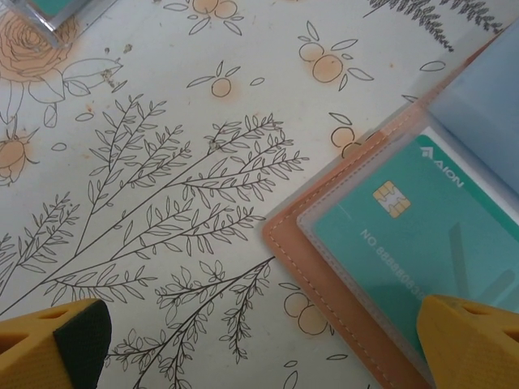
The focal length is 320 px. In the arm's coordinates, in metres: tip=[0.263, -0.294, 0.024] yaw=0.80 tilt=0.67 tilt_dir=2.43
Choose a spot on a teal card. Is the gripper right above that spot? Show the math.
Teal card: at (417, 231)
Going straight down, the gripper lands at: (265, 306)
Offset right in the image ≈ 0.051 m
Offset up in the image ≈ 0.023 m
Image right, in the arm's axes = (cos(yaw), sin(yaw)) = (cos(0.80), sin(0.80)) = (0.697, 0.717)
Image up, in the arm's axes = (-sin(yaw), cos(yaw)) = (-0.717, 0.697)
Move = offset right × image right + offset up × image up = 0.051 × (0.697, 0.717) + 0.023 × (-0.717, 0.697) = (0.019, 0.053) m
Goal = tip + move = (0.263, -0.294) + (0.019, 0.053) = (0.282, -0.241) m
Length of the move = √(0.019² + 0.053²) = 0.056 m
Lined up (within 0.02 m)? 0.056 ≥ 0.02, so no
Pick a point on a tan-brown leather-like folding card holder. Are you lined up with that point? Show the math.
Tan-brown leather-like folding card holder: at (381, 356)
Going straight down, the gripper lands at: (265, 306)
Offset right in the image ≈ 0.038 m
Offset up in the image ≈ -0.016 m
Image right, in the arm's axes = (cos(yaw), sin(yaw)) = (cos(0.80), sin(0.80)) = (0.697, 0.717)
Image up, in the arm's axes = (-sin(yaw), cos(yaw)) = (-0.717, 0.697)
Move = offset right × image right + offset up × image up = 0.038 × (0.697, 0.717) + (-0.016) × (-0.717, 0.697) = (0.038, 0.016) m
Goal = tip + move = (0.263, -0.294) + (0.038, 0.016) = (0.301, -0.278) m
Length of the move = √(0.038² + 0.016²) = 0.041 m
Lined up (within 0.02 m)? 0.041 ≥ 0.02, so no
